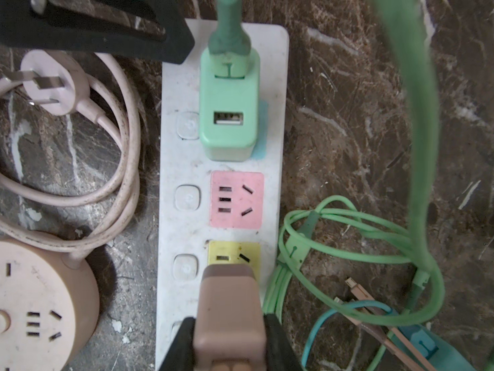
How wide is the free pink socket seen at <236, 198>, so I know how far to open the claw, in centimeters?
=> around 3.4 cm
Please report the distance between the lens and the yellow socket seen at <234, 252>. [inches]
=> around 5.7 in
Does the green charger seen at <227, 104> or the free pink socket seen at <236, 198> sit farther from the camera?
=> the free pink socket
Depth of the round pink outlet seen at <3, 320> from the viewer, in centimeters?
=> around 14.4 cm
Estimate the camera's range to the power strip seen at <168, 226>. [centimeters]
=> around 14.3 cm
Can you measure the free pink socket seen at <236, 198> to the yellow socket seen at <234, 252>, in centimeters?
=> around 3.2 cm
